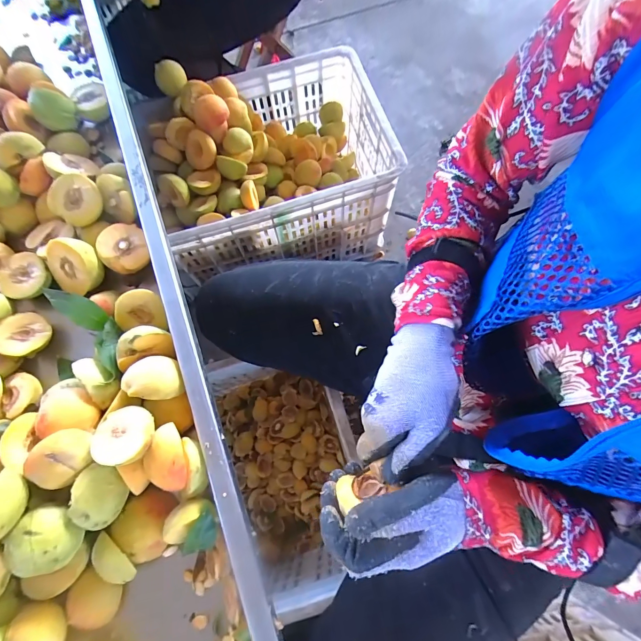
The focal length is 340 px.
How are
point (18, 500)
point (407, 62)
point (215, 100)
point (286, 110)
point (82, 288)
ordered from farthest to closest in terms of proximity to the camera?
point (407, 62), point (286, 110), point (215, 100), point (82, 288), point (18, 500)

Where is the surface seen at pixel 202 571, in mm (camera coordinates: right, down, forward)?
(-122, 259, 339)

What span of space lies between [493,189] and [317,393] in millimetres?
410

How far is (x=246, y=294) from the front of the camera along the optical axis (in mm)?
470

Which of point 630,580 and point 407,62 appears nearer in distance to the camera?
point 630,580

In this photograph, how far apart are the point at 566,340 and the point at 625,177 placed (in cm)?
12.4

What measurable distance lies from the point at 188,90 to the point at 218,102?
0.210ft

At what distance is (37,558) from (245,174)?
24.64 inches

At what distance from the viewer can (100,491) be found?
0.311 m

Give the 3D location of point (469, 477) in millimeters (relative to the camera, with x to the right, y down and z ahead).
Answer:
(120, 128, 276)

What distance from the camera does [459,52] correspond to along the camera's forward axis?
98.9cm

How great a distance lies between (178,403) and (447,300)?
0.290 metres

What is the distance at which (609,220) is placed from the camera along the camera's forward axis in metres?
0.203

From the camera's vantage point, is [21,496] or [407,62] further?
[407,62]

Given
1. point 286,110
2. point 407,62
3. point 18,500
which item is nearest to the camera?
point 18,500

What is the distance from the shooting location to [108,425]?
0.323m

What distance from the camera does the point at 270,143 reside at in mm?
741

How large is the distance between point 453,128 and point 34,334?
3.324ft

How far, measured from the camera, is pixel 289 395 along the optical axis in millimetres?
598

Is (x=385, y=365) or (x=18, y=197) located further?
(x=18, y=197)

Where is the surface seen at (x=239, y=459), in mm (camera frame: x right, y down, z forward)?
(-148, 252, 605)

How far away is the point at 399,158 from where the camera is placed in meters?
0.614

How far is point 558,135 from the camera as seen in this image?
25.7 centimetres
